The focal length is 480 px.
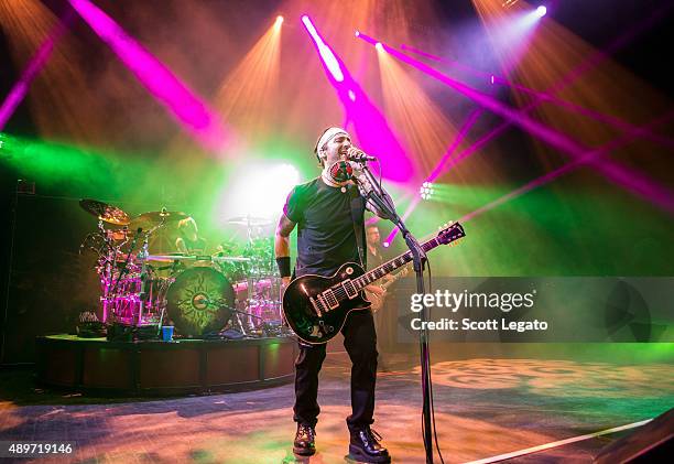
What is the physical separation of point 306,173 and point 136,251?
407 cm

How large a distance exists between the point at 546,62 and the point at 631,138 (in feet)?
8.57

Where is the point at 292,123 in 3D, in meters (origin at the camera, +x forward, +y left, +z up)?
(10.76, 1.00, 2.42)

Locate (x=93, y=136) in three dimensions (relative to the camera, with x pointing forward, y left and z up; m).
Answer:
(8.71, 4.43, 1.74)

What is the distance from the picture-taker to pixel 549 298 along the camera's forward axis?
995 centimetres

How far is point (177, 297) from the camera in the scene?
6.07 meters

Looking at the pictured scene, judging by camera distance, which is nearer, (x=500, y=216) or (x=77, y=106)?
(x=77, y=106)

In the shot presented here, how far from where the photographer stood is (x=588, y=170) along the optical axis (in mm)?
11609

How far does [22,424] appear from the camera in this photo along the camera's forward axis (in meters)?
4.17

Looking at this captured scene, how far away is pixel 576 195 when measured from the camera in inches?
460

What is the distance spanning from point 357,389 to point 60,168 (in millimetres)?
7640

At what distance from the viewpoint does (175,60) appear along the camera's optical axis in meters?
9.33

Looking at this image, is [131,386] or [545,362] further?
[545,362]

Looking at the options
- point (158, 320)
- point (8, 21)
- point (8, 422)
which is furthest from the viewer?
point (8, 21)

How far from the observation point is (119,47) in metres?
8.84

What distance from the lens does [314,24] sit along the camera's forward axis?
10.2 meters

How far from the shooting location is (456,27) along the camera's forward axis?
1095cm

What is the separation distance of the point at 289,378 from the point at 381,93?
760 centimetres

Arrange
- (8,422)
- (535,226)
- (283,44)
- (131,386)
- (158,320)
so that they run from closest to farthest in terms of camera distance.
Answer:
(8,422) → (131,386) → (158,320) → (283,44) → (535,226)

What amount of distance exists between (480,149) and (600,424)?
8.95 m

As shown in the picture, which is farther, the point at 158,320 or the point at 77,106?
the point at 77,106

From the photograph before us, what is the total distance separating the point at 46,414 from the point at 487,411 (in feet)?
14.0

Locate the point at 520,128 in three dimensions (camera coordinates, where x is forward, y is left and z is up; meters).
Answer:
(11.98, -4.58, 2.59)
